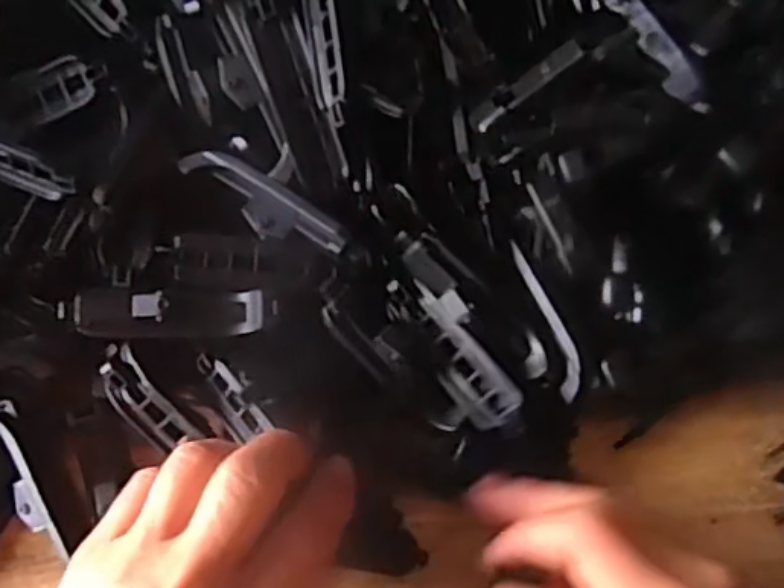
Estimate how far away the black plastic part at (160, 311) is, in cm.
30.1
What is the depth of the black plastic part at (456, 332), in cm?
30.7
